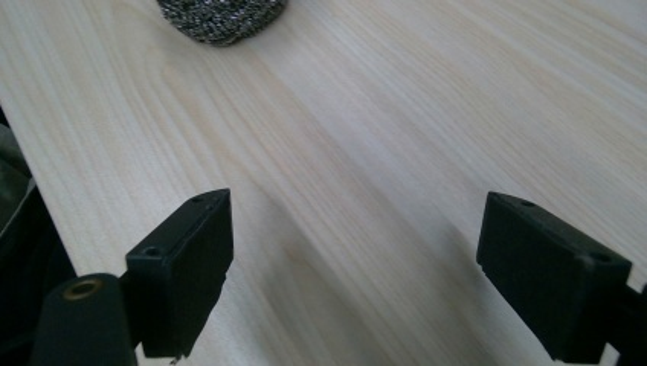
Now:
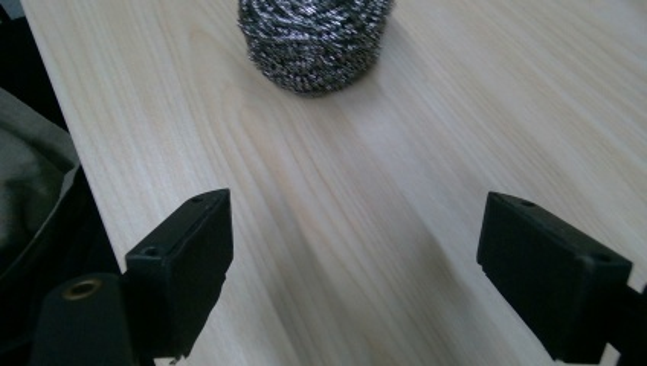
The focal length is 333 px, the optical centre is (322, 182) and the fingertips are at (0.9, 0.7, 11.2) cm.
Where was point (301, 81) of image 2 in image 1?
[209, 27]
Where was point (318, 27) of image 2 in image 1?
out of view
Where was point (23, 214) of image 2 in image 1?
out of view
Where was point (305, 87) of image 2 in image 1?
[217, 35]
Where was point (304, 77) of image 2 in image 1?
[209, 21]
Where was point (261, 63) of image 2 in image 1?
[171, 16]
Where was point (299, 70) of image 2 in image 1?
[202, 14]
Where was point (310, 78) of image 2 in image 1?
[216, 22]
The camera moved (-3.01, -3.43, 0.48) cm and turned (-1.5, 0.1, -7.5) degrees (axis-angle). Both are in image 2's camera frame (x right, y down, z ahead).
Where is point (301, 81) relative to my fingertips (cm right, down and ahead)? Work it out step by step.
Match in image 1: (209, 27)
Lens distortion: small
Without the rotation = (209, 27) rotated by (1.5, -0.1, 7.5) degrees = (229, 2)
Parallax in y = 2 − 81 = -79 px
Pixels from centre = 2 − 182 = -180 px
Depth = (focal length × move down − pixels from centre × move ahead) ÷ parallax = (333 × (-3.43) − (-180) × 0.48) ÷ (-79) = (-1142.19 − (-86.4)) ÷ (-79) = -1055.79 ÷ (-79) = 13.4 cm
Right of the camera = (x − centre x) × depth ÷ focal length = (301 − 322) × 13.4 ÷ 333 = -0.8 cm
Down from the camera = (y − centre y) × depth ÷ focal length = (81 − 182) × 13.4 ÷ 333 = -4.1 cm
Offset = (right, down, depth) − fingertips = (-0.8, -4.1, 13.4) − (0.9, 0.7, 11.2) = (-1.7, -4.8, 2.2) cm
Would closing now pinch that exact spot? no
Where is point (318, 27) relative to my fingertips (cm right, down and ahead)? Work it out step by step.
Match in image 1: out of view, so can't triangulate
Depth by eye ≈ 11.1 cm
Right of the camera = (x − centre x) × depth ÷ focal length = (318 − 322) × 11.1 ÷ 333 = -0.1 cm
Down from the camera = (y − centre y) × depth ÷ focal length = (27 − 182) × 11.1 ÷ 333 = -5.2 cm
Offset = (right, down, depth) − fingertips = (-0.1, -5.2, 11.1) − (0.9, 0.7, 11.2) = (-1.0, -5.9, -0.1) cm
Would closing now pinch that exact spot? no
